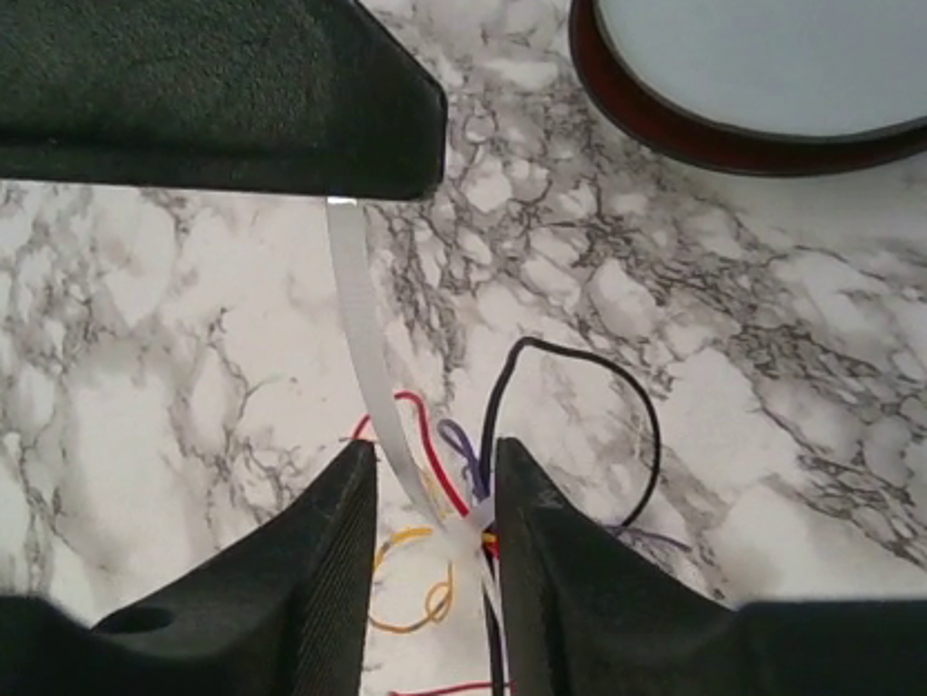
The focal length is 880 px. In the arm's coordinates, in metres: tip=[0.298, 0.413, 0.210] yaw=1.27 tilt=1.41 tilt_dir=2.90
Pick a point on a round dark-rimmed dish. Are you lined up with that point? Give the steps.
Round dark-rimmed dish: pixel (705, 143)
Going straight down, the gripper lands at: (634, 661)
Gap right in the picture ≈ 0.055 m
Gap up in the picture ≈ 0.193 m
Picture right, in the arm's axes = (cos(yaw), sin(yaw)) = (cos(1.27), sin(1.27)) = (0.296, 0.955)
Picture up, in the arm's axes = (-sin(yaw), cos(yaw)) = (-0.955, 0.296)
Move = gap right × picture right + gap up × picture up = 0.055 × (0.296, 0.955) + 0.193 × (-0.955, 0.296) = (-0.168, 0.110) m
Target = tip + move = (0.298, 0.413) + (-0.168, 0.110) = (0.130, 0.523) m
Distance to move = √((-0.168)² + 0.110²) = 0.201 m
Lined up (within 0.02 m)? 0.201 ≥ 0.02, so no
